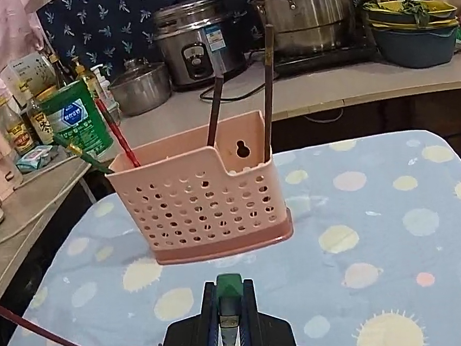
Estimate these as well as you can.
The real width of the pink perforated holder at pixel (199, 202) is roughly 18.1 centimetres.
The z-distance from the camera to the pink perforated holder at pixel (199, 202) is 37.3 centimetres.
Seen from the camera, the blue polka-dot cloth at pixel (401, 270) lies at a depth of 30.8 centimetres.
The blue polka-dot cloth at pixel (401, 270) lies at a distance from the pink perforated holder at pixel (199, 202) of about 22.9 centimetres.
